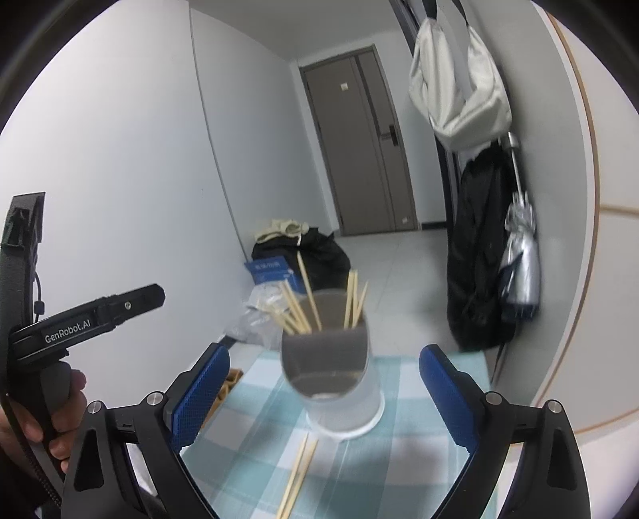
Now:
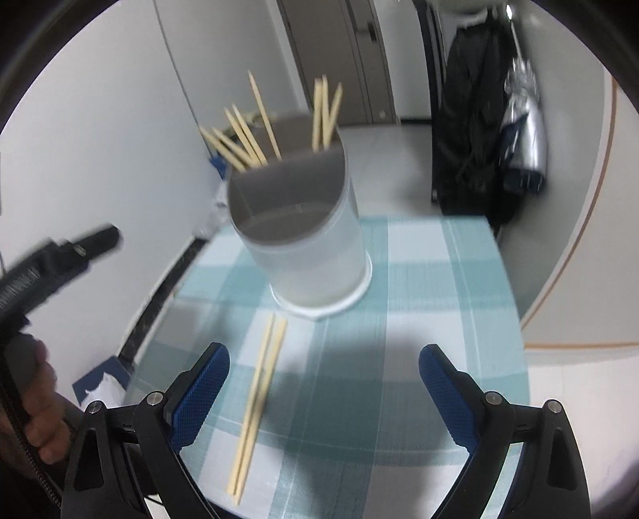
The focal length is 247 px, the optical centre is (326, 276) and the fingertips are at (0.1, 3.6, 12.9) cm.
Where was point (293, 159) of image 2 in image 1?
[330, 334]
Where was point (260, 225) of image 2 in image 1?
[305, 380]
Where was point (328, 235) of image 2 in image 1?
[354, 393]
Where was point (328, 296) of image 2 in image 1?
[350, 426]
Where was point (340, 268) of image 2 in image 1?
[360, 408]
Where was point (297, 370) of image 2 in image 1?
[322, 476]
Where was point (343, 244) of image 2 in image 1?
[364, 396]
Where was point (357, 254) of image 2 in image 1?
[373, 397]
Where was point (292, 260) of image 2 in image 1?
[327, 407]
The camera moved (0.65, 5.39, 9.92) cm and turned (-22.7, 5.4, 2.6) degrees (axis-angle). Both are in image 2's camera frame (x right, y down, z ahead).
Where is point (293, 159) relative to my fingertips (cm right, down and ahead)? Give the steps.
Match in image 1: (330, 334)
Lens distortion: too large to triangulate
Estimated depth ~ 19.5 cm
Right of the camera ~ -2.8 cm
Down from the camera ~ -10.1 cm
From the fingertips = (right, down, depth) - fingertips = (-2.8, -10.1, 19.5) - (0.1, 3.6, 12.9) = (-2.9, -13.7, 6.6) cm
Between the fingers? no
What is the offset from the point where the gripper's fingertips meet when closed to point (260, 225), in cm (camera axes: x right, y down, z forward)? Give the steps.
Match in image 1: (305, 380)
Lens distortion: too large to triangulate
Estimated depth ~ 19.7 cm
Right of the camera ~ -5.4 cm
Down from the camera ~ -4.3 cm
From the fingertips = (right, down, depth) - fingertips = (-5.4, -4.3, 19.7) - (0.1, 3.6, 12.9) = (-5.5, -7.9, 6.8) cm
Between the fingers? no
